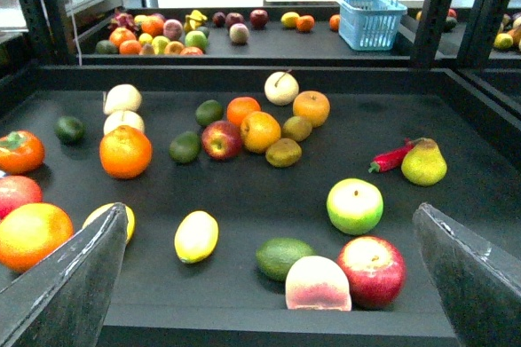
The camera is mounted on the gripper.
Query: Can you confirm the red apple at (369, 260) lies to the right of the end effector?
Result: yes
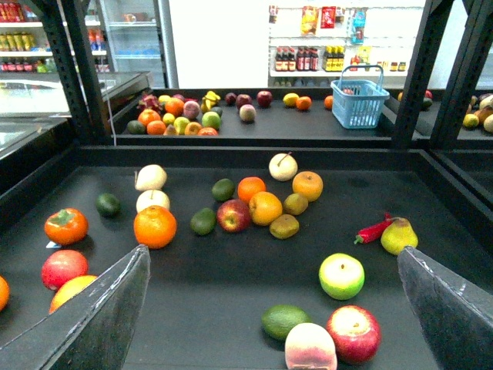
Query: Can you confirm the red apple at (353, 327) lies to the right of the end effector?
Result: yes
